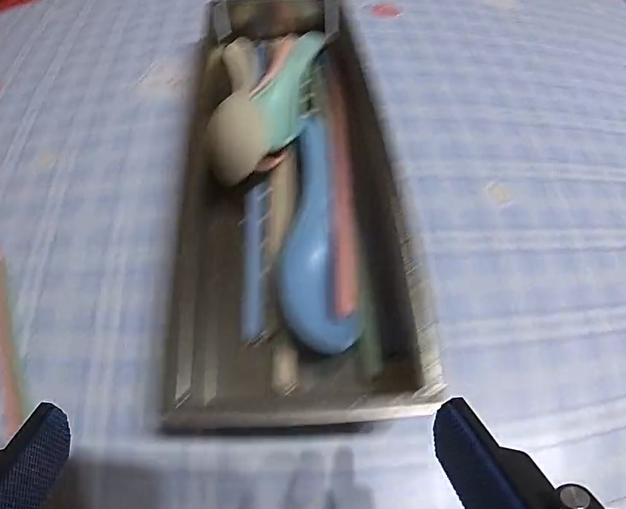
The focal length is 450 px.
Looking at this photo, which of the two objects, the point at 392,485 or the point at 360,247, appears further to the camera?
the point at 360,247

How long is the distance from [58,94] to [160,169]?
5.41 inches

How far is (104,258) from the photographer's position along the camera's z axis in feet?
0.717

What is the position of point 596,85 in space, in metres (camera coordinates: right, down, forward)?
(0.247, -0.144, 0.313)

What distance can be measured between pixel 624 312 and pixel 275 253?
0.638 feet

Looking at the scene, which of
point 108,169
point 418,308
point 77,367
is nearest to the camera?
point 418,308

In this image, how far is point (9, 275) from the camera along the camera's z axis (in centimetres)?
21.2

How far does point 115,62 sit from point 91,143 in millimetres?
96

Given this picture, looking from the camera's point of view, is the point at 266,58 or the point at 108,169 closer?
the point at 108,169

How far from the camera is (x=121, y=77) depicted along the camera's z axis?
302mm

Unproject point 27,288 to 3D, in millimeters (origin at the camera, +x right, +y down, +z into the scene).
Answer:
(-152, 17, 208)

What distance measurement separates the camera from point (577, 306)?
0.683 ft

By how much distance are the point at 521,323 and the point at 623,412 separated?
0.247 ft

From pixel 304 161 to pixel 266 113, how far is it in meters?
0.033

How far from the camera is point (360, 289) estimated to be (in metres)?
0.202

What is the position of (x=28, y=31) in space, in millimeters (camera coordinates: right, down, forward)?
(-285, -240, 362)

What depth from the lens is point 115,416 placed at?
17.6 cm

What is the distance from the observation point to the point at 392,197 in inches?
7.53

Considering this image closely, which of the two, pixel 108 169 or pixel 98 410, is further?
pixel 108 169

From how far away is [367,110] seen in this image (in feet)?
0.749

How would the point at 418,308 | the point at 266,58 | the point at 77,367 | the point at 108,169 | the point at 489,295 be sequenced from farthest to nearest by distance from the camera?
the point at 266,58
the point at 108,169
the point at 489,295
the point at 77,367
the point at 418,308

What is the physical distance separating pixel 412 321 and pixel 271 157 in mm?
115

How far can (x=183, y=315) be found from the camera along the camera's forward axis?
0.160m
